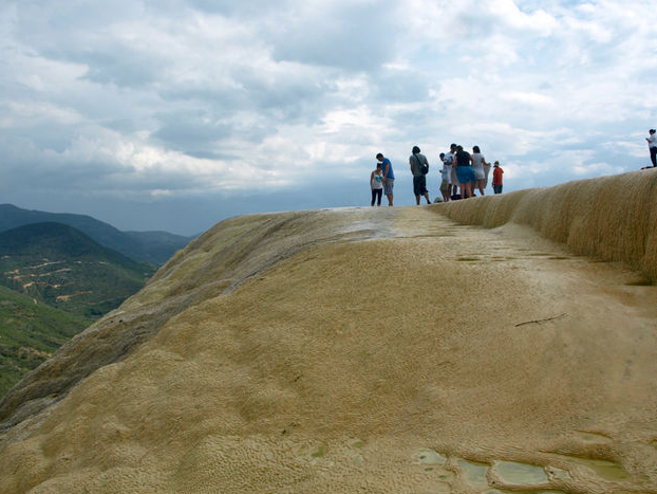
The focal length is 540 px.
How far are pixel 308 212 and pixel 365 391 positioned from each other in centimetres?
799

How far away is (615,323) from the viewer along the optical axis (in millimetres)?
3343

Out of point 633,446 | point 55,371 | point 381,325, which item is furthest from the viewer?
point 55,371

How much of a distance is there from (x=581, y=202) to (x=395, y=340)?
8.95ft

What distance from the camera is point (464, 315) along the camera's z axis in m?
3.77

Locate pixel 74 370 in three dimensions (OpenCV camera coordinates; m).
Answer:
(-3.47, 1.71, 7.92)

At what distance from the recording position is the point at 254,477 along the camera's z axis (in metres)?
2.79

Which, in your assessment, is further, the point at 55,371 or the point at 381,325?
the point at 55,371

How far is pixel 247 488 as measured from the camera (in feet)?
8.88

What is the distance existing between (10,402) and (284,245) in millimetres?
4696

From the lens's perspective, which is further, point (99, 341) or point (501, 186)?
point (501, 186)

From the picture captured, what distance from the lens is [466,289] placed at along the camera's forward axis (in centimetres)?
407

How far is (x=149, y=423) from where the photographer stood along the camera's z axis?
12.1 feet

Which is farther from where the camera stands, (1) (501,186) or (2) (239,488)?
(1) (501,186)

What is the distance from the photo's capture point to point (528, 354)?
322cm

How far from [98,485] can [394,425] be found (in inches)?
66.3

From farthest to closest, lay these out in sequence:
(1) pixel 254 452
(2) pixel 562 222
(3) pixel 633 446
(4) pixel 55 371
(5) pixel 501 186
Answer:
(5) pixel 501 186
(4) pixel 55 371
(2) pixel 562 222
(1) pixel 254 452
(3) pixel 633 446

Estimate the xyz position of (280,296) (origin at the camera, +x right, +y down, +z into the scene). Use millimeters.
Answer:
(-421, 450, 4956)

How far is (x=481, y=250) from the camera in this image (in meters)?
5.23

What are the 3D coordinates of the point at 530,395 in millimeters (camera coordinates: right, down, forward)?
(1135, 832, 2935)

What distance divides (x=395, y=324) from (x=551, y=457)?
1626 millimetres

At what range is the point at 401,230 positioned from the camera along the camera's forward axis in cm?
728

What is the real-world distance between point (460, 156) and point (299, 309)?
893cm
